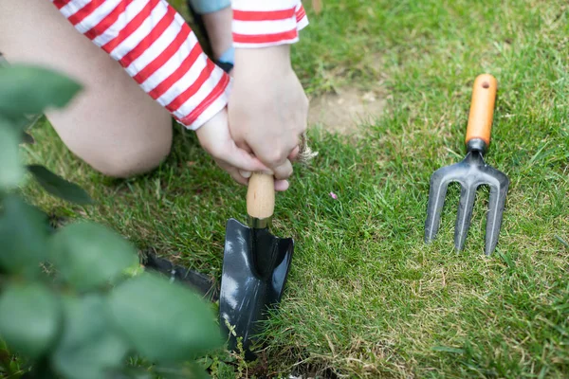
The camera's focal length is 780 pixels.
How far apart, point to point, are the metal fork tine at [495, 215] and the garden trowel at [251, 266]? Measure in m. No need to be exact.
Roughly 0.28 metres
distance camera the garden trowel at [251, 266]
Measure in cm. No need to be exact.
Roughly 89 centimetres
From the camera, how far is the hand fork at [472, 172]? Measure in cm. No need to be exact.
Roughly 92 centimetres
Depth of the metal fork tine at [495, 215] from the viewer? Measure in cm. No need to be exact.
Roughly 88 centimetres
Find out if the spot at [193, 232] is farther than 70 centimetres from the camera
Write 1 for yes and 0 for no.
1
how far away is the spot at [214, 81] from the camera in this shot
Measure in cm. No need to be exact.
Roughly 85 centimetres
